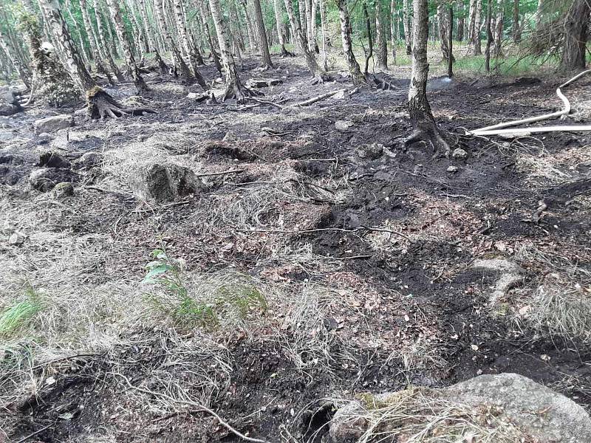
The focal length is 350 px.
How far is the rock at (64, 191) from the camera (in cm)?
547.7
